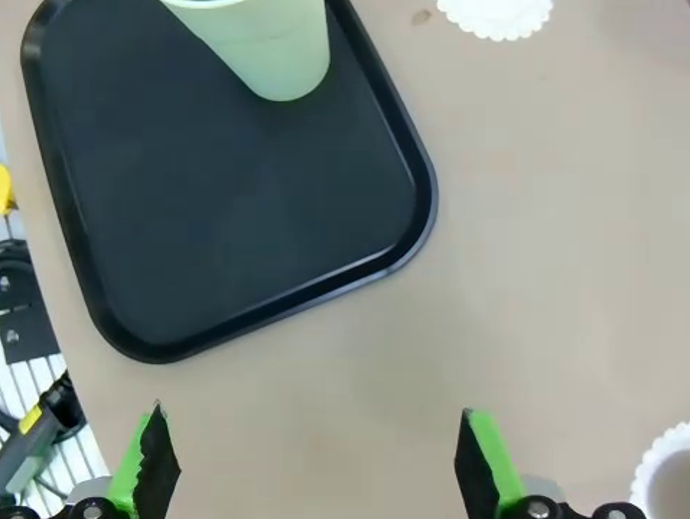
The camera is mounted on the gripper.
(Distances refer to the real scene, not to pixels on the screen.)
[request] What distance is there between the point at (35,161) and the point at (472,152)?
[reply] 13 in
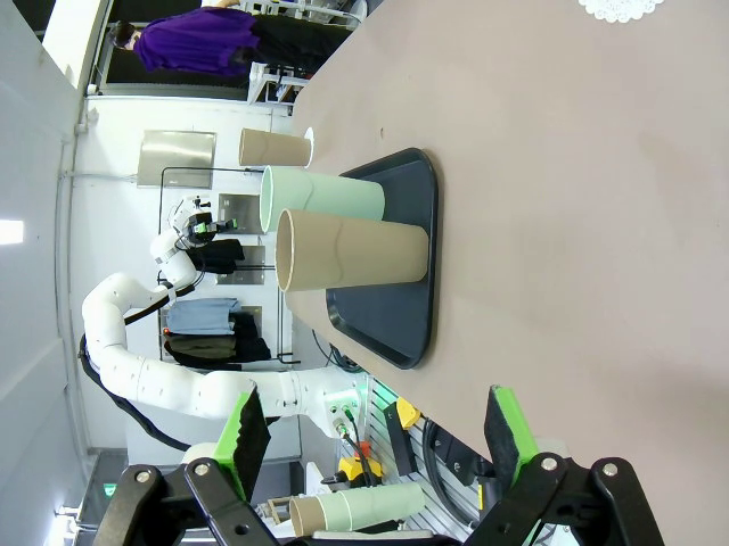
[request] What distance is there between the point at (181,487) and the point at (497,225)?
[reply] 13 in
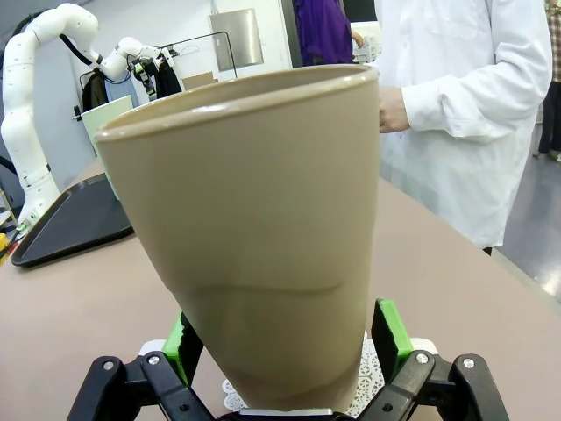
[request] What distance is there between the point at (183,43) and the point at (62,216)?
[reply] 152 in
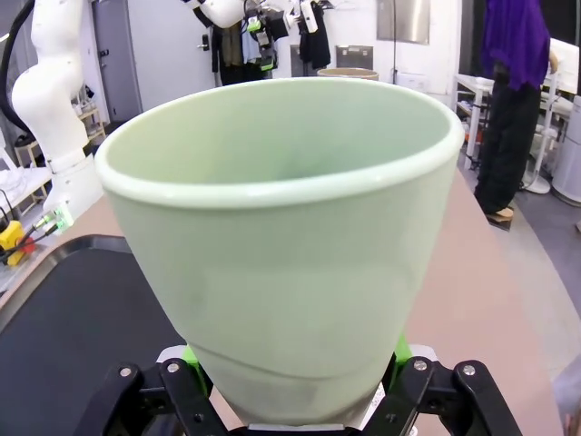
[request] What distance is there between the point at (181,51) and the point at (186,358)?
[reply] 164 in
